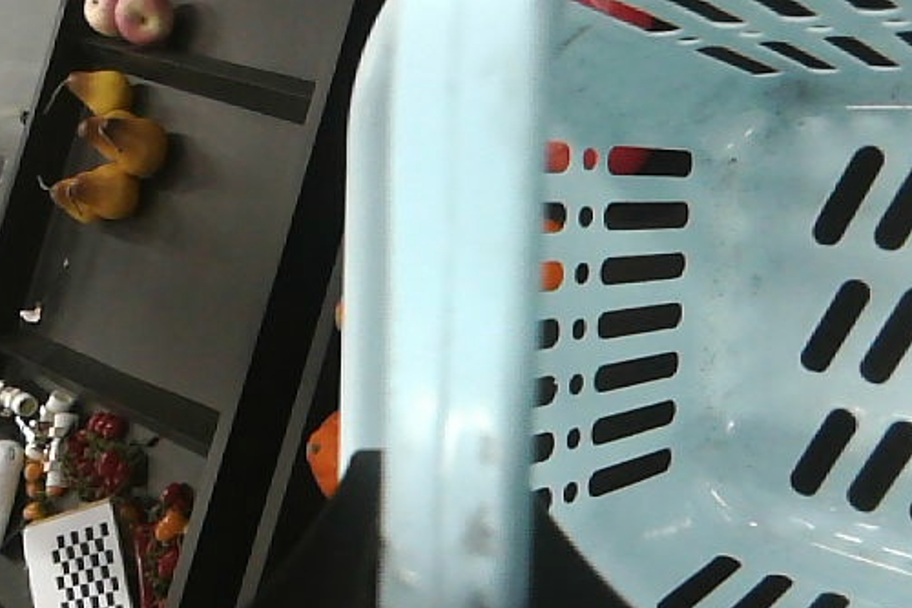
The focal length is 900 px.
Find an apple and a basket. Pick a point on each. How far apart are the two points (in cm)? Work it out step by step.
Apple: pixel (145, 11), depth ≈ 120.3 cm
Basket: pixel (768, 375), depth ≈ 29.8 cm
Gap across the image ≈ 62.6 cm
Depth gap = 120.3 - 29.8 = 90.5 cm
Distance = √(gap across the image² + depth gap²) = √(62.6² + 90.5²) = 110.0 cm
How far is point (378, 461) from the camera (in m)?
0.103
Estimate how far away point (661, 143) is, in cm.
27.8
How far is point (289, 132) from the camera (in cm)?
102.7
